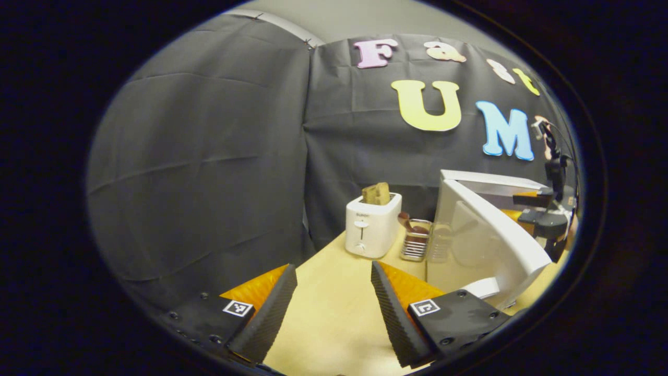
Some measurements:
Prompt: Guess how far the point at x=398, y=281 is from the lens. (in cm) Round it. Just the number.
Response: 10

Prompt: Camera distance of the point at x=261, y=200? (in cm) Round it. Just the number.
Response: 64

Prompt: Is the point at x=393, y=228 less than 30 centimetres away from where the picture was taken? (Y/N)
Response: N.

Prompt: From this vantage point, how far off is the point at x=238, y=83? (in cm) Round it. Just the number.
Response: 47

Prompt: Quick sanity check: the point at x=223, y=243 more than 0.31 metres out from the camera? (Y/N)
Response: Y.

